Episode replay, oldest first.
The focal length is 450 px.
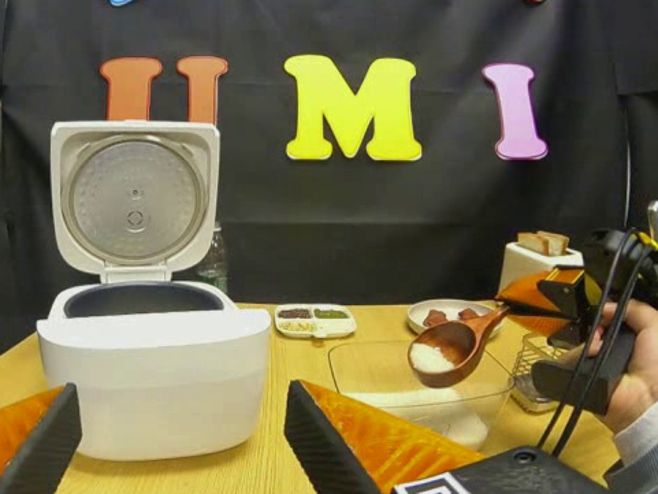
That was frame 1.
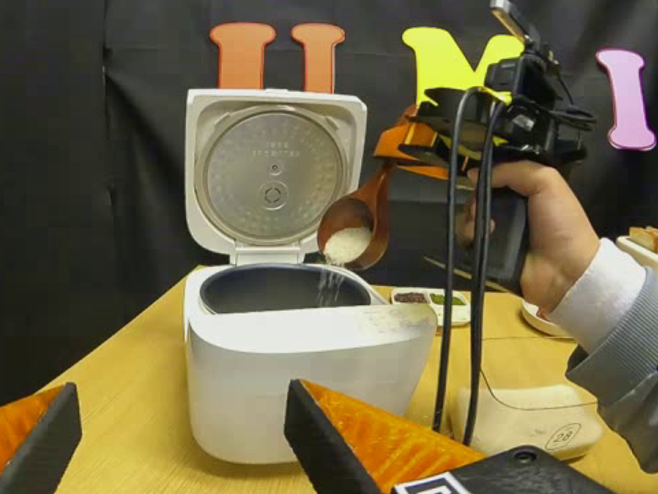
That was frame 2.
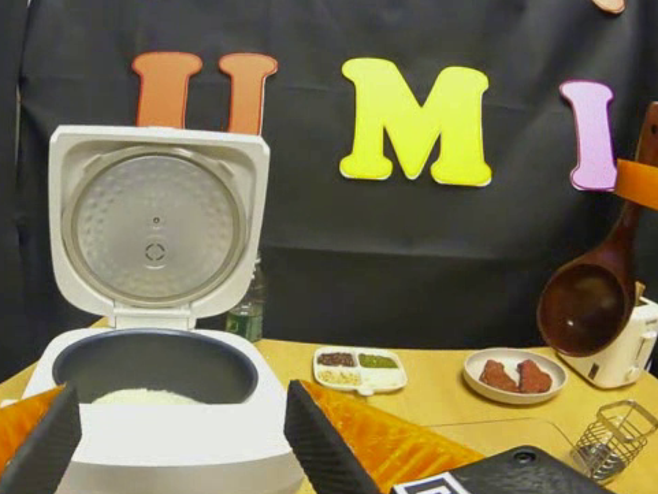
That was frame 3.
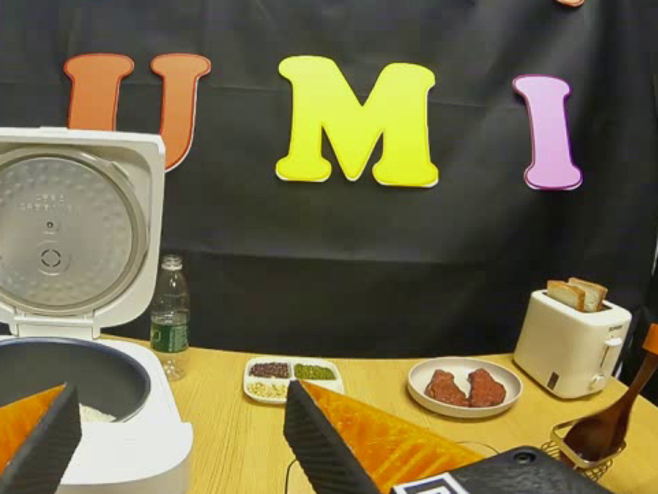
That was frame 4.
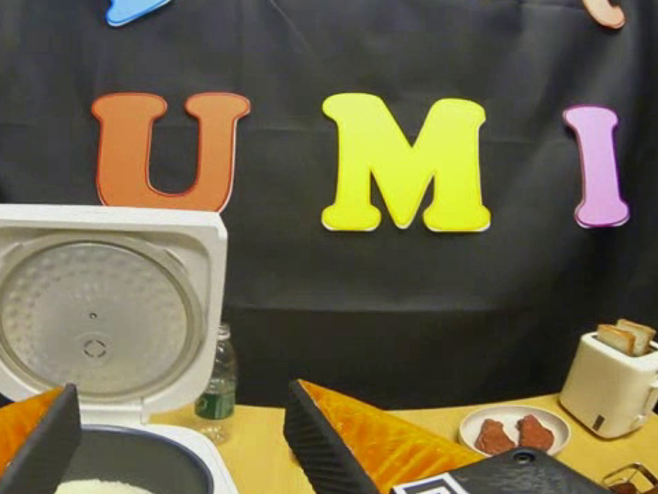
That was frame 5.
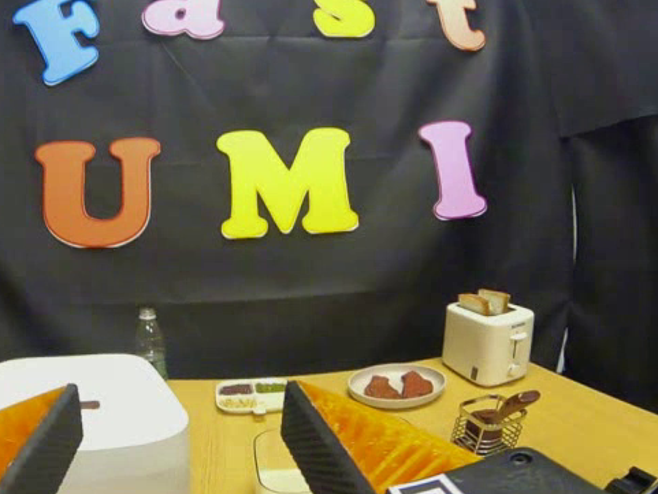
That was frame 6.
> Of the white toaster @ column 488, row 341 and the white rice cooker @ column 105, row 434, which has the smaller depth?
the white rice cooker
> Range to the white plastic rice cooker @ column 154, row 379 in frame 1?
about 13.9 inches
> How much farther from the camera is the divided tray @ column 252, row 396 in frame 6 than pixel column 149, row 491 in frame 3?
23.5 inches
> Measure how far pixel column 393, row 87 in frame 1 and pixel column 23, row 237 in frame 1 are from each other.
about 41.1 inches
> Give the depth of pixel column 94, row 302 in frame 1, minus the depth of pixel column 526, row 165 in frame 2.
8.8 inches
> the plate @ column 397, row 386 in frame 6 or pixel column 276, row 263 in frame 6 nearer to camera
the plate @ column 397, row 386 in frame 6
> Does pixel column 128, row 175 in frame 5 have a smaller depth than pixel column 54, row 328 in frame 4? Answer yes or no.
no
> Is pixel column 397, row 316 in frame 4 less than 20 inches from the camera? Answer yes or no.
no
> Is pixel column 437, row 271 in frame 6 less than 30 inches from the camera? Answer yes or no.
no
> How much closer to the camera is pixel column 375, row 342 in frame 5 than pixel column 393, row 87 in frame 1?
7.6 inches
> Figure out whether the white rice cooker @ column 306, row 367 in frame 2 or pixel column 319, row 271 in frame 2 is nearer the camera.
the white rice cooker @ column 306, row 367 in frame 2
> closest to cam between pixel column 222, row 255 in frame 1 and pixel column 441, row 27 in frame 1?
pixel column 222, row 255 in frame 1
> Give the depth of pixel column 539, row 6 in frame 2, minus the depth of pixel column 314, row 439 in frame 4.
29.6 inches
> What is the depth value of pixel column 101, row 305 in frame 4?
about 17.1 inches
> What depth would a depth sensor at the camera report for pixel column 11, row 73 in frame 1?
about 31.7 inches
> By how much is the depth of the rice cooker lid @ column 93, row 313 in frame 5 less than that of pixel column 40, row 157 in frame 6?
21.4 inches
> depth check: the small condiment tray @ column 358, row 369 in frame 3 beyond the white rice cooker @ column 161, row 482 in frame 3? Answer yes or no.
yes
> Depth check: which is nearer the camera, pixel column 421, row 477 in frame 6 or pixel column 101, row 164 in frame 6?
pixel column 421, row 477 in frame 6
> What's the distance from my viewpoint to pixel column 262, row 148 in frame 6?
about 41.9 inches
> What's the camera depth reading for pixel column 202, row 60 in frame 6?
about 39.9 inches
